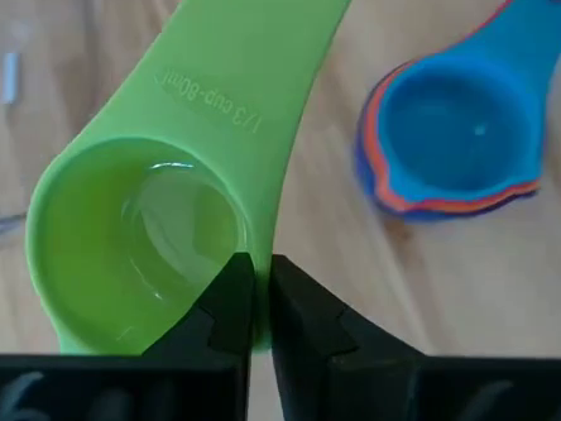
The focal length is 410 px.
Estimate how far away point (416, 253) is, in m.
0.245
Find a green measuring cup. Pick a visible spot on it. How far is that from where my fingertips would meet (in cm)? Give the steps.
Where the fingertips would meet: at (263, 275), depth ≈ 11.0 cm
Green measuring cup: at (159, 189), depth ≈ 13.0 cm
Forward = object depth - fingertip depth = 13.0 - 11.0 = 2.0 cm
Right of the fingertips ≈ -3.1 cm
Down from the fingertips ≈ -2.4 cm
Total distance = sqrt(forward^2 + right^2 + down^2) = sqrt(2.0^2 + (-3.1)^2 + (-2.4)^2) = 4.4 cm
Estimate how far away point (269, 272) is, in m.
0.094
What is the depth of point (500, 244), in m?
0.239
